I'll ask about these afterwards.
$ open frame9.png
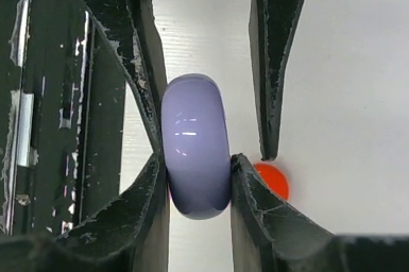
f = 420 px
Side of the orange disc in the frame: right.
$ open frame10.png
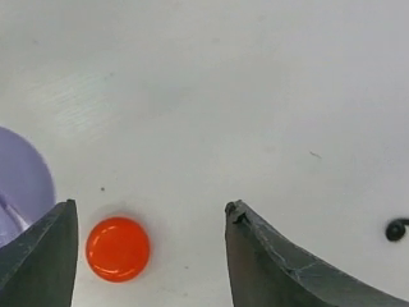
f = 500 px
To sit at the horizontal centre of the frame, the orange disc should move right.
